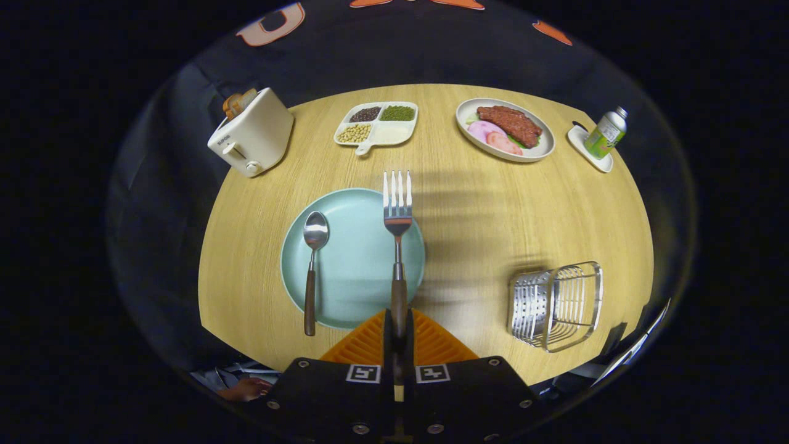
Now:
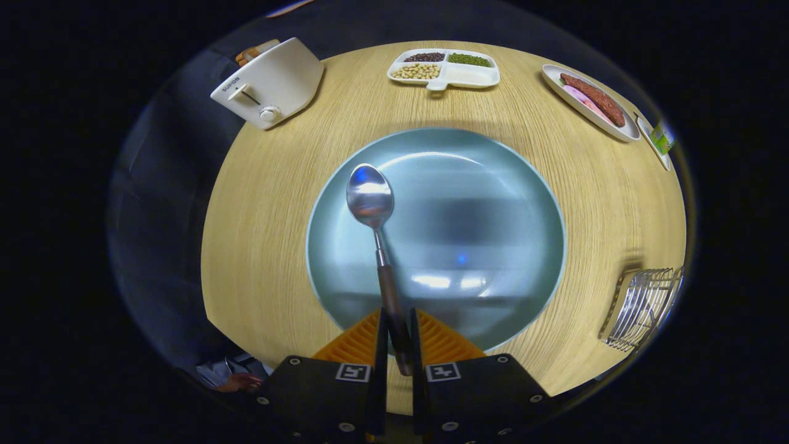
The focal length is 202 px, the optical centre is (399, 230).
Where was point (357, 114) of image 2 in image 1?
[313, 172]
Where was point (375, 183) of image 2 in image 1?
[319, 224]
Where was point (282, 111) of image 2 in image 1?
[262, 165]
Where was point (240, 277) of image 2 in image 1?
[235, 289]
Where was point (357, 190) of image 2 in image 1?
[308, 228]
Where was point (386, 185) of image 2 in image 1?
[326, 225]
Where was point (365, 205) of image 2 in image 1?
[311, 238]
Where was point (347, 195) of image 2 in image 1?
[303, 231]
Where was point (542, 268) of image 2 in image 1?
[416, 270]
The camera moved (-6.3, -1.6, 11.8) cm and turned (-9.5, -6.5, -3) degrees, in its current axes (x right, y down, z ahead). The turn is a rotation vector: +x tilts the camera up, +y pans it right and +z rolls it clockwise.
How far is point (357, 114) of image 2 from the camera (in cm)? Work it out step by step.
Same point in image 1: (313, 172)
Lens distortion: too large to triangulate
Depth by eye ≈ 22.2 cm
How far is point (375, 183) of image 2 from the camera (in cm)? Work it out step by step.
Same point in image 1: (319, 224)
Lens distortion: too large to triangulate
Depth by eye ≈ 17.2 cm
